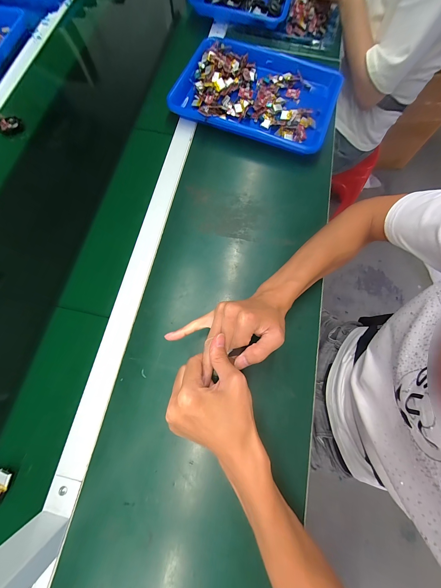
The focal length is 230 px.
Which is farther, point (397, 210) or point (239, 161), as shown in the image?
point (239, 161)

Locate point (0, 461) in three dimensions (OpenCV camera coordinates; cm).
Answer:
(-30.7, 23.3, 31.7)

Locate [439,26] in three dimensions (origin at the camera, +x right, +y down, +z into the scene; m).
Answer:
(0.443, -0.542, 0.460)

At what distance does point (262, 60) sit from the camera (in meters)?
0.53

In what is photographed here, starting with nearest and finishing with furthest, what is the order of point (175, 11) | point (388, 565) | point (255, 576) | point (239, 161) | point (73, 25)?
point (255, 576) → point (239, 161) → point (388, 565) → point (175, 11) → point (73, 25)

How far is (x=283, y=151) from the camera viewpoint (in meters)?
0.49

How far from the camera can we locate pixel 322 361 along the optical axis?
0.52 m

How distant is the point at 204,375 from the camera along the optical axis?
27.2 cm

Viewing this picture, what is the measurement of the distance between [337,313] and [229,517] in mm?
991

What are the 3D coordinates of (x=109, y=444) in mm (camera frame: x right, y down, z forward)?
(-158, 214, 323)

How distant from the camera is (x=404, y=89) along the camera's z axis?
606mm

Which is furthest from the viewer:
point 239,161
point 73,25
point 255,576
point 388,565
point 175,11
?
point 73,25

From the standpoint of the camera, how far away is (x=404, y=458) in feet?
0.95

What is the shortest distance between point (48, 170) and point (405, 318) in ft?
4.67

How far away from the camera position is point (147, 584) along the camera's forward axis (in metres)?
0.28

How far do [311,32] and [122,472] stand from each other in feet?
3.43

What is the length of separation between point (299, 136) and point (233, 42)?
0.28 metres

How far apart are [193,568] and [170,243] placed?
0.46 m

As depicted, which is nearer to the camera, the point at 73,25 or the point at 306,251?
the point at 306,251

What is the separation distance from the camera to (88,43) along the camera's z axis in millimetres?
1642

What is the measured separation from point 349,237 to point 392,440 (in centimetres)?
29.7

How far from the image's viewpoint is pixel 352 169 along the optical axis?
0.85 m

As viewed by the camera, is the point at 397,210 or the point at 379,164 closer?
the point at 397,210
